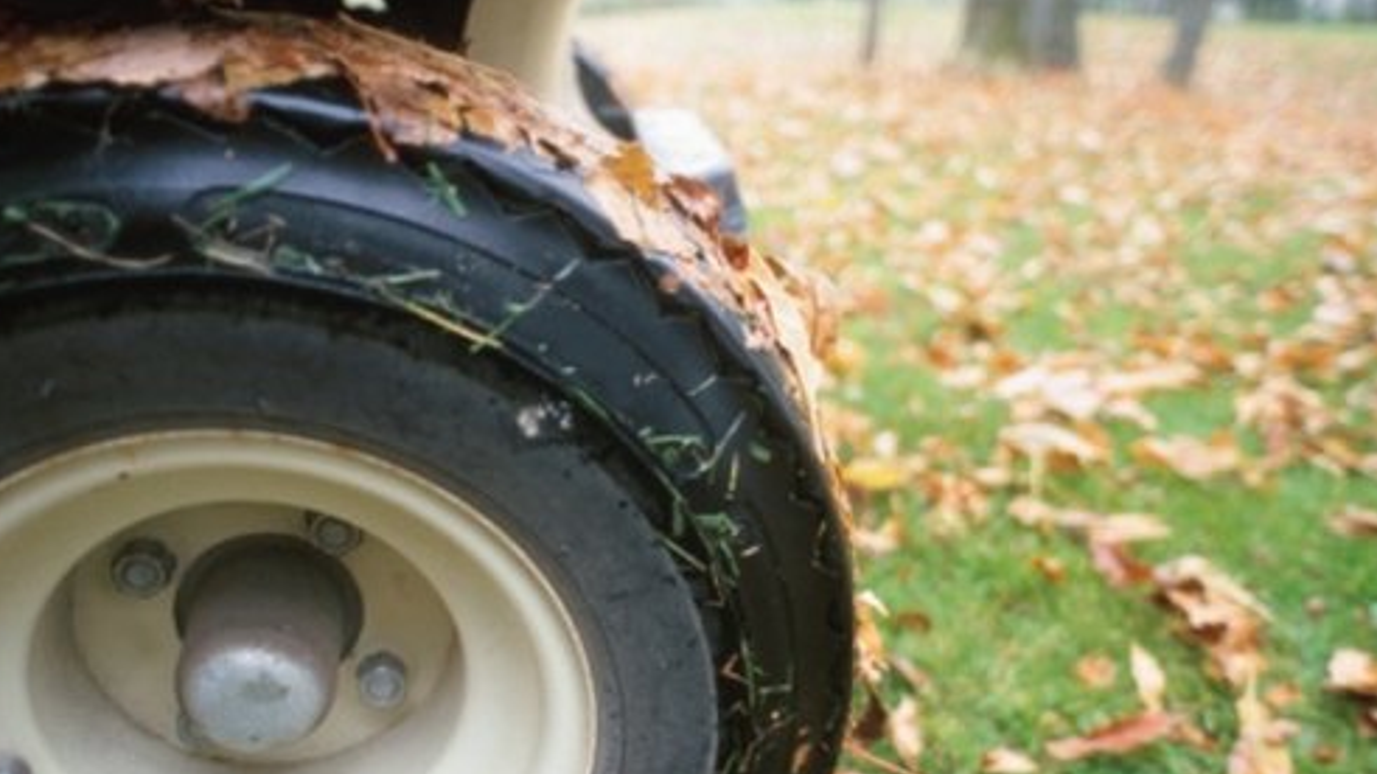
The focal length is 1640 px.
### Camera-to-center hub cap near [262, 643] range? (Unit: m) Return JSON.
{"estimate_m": 0.440}

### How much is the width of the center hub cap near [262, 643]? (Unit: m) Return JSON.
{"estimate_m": 0.046}

